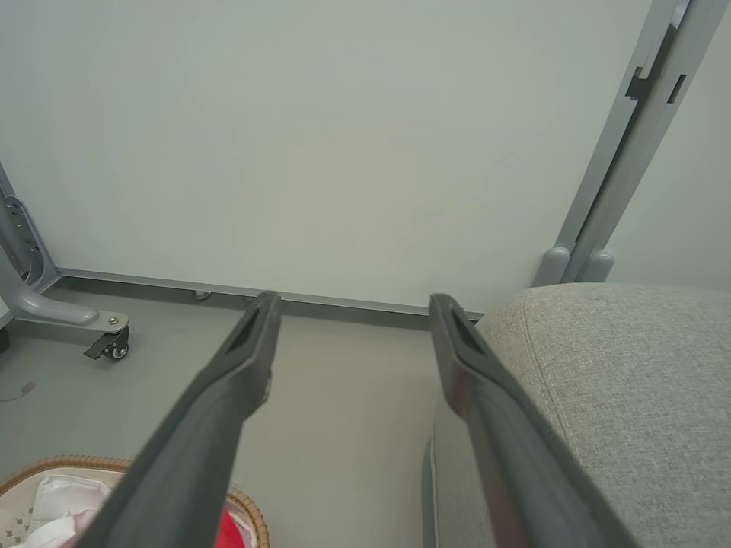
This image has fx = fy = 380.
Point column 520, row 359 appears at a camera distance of 30.9 cm.
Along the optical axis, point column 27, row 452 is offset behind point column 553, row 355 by 20.2 cm.
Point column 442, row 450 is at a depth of 39.1 cm.
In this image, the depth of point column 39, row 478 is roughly 35.2 cm.
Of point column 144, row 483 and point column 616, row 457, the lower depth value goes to point column 144, row 483.
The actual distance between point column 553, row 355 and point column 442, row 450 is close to 16.8 cm.
